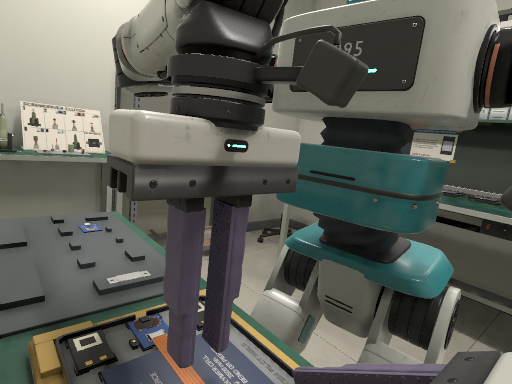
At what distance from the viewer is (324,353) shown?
148.6 centimetres

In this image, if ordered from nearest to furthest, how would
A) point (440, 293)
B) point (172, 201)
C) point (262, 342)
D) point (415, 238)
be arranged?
point (172, 201)
point (262, 342)
point (440, 293)
point (415, 238)

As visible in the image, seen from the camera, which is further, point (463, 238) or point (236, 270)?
point (463, 238)

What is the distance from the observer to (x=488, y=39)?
15.65 inches

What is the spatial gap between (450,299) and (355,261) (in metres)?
0.178

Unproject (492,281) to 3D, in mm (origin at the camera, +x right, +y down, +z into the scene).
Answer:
(1629, 616, 2149)

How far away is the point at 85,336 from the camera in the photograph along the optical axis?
28.7 cm

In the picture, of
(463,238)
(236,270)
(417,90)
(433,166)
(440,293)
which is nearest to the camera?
(236,270)

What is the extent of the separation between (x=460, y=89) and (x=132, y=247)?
0.546 metres

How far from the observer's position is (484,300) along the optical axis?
5.752 feet

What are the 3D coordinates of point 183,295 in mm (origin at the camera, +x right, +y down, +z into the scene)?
(-49, 70, 211)

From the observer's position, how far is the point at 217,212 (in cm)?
23.8

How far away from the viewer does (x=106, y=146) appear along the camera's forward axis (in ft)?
7.184

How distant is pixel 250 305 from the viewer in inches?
72.14

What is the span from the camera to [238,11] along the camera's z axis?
0.621 ft

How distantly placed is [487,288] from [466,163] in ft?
2.911

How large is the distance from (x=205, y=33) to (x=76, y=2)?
2305mm

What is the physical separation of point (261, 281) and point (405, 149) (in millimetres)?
1485

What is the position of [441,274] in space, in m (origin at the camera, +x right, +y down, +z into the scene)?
(0.355, 0.158, 0.596)

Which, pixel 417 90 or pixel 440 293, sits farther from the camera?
pixel 440 293

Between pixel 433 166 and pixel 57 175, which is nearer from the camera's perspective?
pixel 433 166

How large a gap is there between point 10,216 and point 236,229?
225.7 centimetres

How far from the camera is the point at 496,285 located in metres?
2.133
